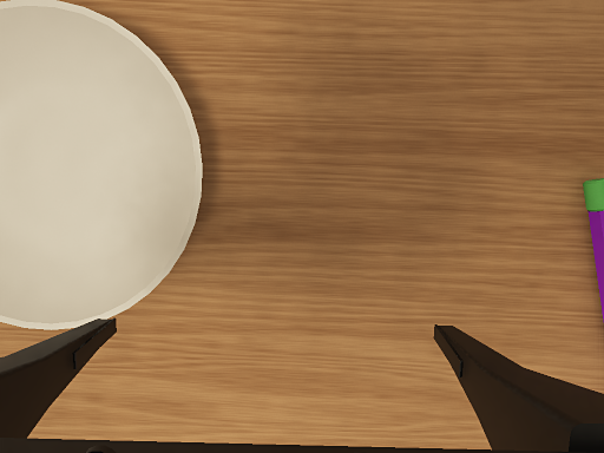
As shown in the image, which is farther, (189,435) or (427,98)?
(189,435)

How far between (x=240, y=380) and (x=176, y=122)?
136 mm

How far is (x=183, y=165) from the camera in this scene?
0.216 metres

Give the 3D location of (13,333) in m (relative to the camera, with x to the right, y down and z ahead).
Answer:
(-0.154, 0.057, 0.247)

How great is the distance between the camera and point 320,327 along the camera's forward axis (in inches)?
9.48

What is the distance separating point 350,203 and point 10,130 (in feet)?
0.574

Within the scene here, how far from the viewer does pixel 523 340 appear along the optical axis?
0.238 m

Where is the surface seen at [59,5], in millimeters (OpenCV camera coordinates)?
(-104, -94, 198)

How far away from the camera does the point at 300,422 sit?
0.808ft

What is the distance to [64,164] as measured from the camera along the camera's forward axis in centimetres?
23.3

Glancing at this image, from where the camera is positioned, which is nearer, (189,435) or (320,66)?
(320,66)

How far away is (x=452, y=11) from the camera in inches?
8.76

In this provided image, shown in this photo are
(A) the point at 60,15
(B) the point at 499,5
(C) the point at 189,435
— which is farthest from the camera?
(C) the point at 189,435

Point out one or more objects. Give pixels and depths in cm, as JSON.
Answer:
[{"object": "bowl", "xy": [87, 166], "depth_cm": 23.2}]

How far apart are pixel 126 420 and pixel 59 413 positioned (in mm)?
37

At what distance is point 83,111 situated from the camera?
0.230 meters

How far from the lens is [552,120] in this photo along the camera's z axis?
0.742ft

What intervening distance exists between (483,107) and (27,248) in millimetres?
238
